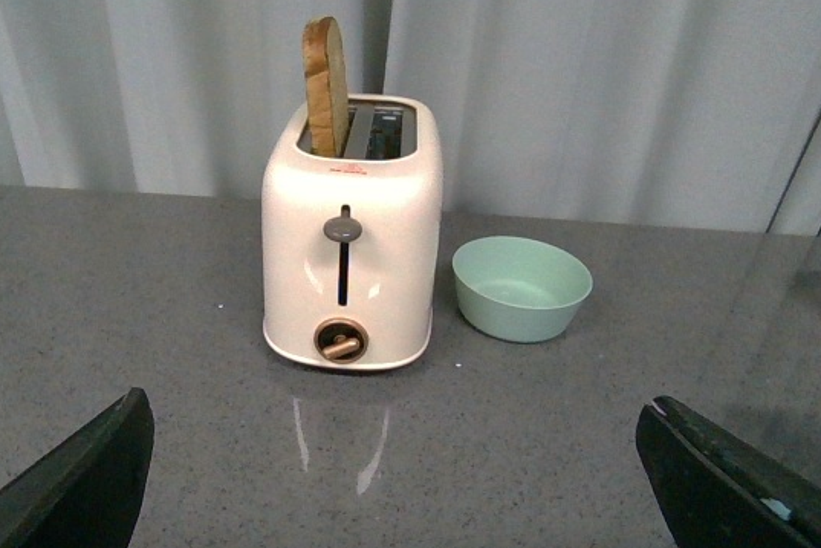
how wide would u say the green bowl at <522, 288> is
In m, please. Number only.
0.113
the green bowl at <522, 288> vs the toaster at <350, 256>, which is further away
green bowl
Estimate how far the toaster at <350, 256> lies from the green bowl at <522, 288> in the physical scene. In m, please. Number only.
0.247
